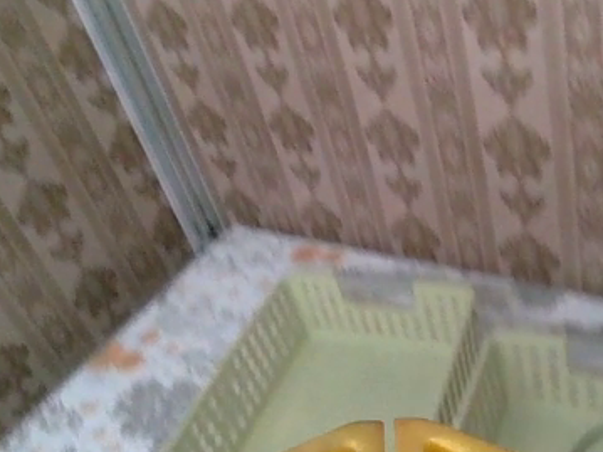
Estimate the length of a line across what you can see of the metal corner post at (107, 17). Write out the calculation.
Actual size: about 5.6 cm
Opposite edges: (86, 28), (128, 7)
Size in the image = sqrt((128 - 86)^2 + (28 - 7)^2) = 47 px
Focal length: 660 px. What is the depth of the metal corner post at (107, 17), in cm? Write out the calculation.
Distance from the camera = focal length * actual size / size in the image = 660 * 5.6 / 47 = 78.6 cm
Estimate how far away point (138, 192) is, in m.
0.890
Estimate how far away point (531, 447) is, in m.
0.542
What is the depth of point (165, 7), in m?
0.767
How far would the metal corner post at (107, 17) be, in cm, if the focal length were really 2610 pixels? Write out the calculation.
Distance from the camera = focal length * actual size / size in the image = 2610 * 5.6 / 47 = 311.0 cm
